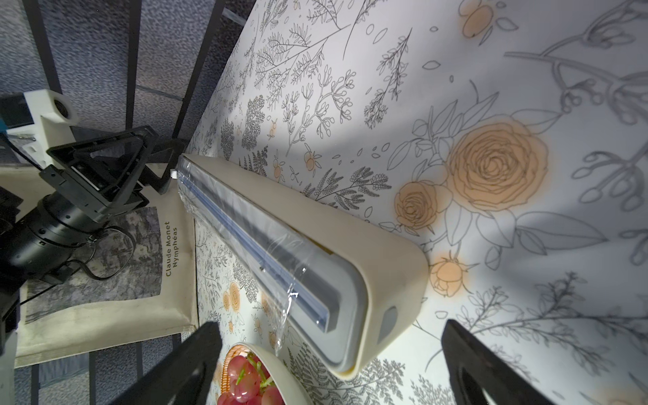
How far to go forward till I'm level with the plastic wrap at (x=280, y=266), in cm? 3.7
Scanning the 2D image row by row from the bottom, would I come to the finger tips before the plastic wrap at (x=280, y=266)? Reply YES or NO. YES
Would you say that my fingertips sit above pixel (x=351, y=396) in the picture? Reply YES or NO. YES
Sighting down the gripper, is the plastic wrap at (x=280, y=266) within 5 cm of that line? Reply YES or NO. YES
